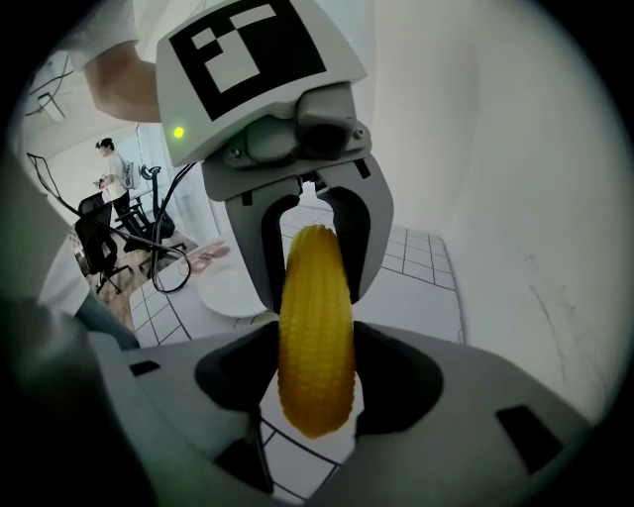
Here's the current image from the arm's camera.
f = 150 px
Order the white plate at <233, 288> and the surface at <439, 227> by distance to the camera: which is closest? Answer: the white plate at <233, 288>
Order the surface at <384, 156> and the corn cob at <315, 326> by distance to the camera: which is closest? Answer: the corn cob at <315, 326>
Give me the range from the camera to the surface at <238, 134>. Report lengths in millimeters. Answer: 77 millimeters
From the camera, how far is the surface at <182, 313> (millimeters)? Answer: 191 millimeters
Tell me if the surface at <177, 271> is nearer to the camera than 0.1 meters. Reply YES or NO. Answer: NO
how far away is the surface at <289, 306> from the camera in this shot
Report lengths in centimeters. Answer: 7.5 centimeters
